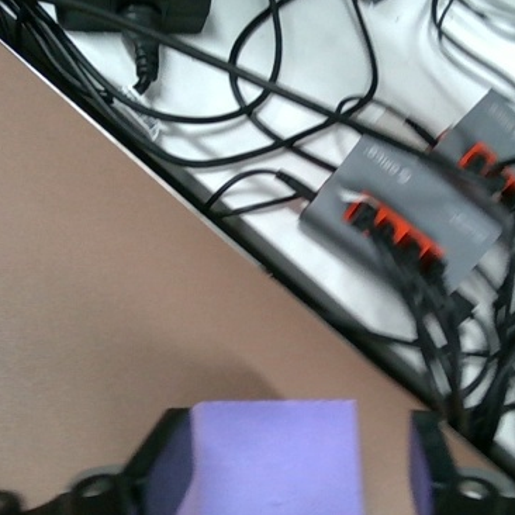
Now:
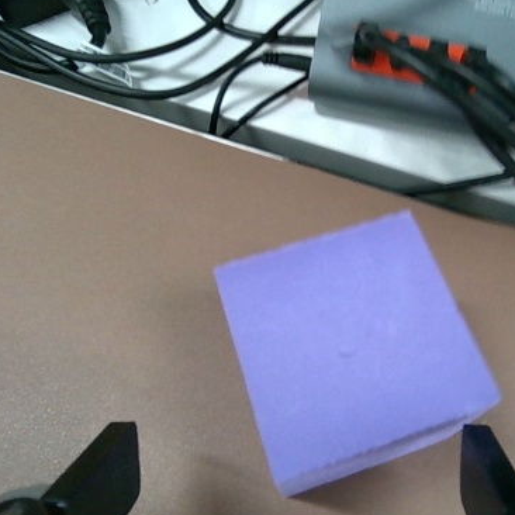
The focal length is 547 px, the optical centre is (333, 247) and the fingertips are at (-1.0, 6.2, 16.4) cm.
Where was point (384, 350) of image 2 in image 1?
[302, 507]
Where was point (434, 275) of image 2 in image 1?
[352, 459]
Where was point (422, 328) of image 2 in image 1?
[332, 499]
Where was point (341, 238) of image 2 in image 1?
[300, 407]
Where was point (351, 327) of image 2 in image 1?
[285, 482]
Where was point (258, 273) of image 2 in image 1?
[232, 417]
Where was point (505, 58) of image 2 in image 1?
[456, 270]
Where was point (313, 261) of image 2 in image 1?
[274, 420]
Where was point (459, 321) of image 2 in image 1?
[357, 500]
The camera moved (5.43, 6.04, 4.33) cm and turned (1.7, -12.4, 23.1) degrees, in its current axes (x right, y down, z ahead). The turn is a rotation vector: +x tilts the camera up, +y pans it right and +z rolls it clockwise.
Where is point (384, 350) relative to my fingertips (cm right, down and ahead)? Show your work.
Match in image 1: (302, 507)
Lens distortion: small
Corrected for the turn = (302, 507) rotated by (-1.7, 12.4, -23.1) degrees = (532, 502)
Disparity in y = 502 - 350 = 152 px
Pixels from centre = 502 - 247 = 255 px
Depth = (focal length × move down - pixels from centre × move ahead) / disparity = (547 × 6.04 - 255 × 4.33) / 152 = (3303.88 - 1104.15) / 152 = 2199.73 / 152 = 14.5 cm
Right of the camera = (x - centre x) × depth / focal length = (384 - 333) × 14.5 / 547 = 1.4 cm
Down from the camera = (y - centre y) × depth / focal length = (350 - 247) × 14.5 / 547 = 2.7 cm
Offset = (right, down, depth) - fingertips = (1.4, 2.7, 14.5) - (-1.0, 6.2, 16.4) = (2.4, -3.5, -1.9) cm
Is that point where the fingertips would close? no
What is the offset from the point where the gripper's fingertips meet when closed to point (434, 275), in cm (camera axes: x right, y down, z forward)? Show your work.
Match in image 1: (352, 459)
Lens distortion: small
Corrected for the turn = (352, 459) rotated by (-1.7, 12.4, -23.1) degrees = (563, 438)
Disparity in y = 438 - 275 = 163 px
Pixels from centre = 438 - 247 = 191 px
Depth = (focal length × move down - pixels from centre × move ahead) / disparity = (547 × 6.04 - 191 × 4.33) / 163 = (3303.88 - 827.03) / 163 = 2476.85 / 163 = 15.2 cm
Right of the camera = (x - centre x) × depth / focal length = (434 - 333) × 15.2 / 547 = 2.8 cm
Down from the camera = (y - centre y) × depth / focal length = (275 - 247) × 15.2 / 547 = 0.8 cm
Offset = (right, down, depth) - fingertips = (2.8, 0.8, 15.2) - (-1.0, 6.2, 16.4) = (3.8, -5.4, -1.2) cm
Is that point where the fingertips would close? no
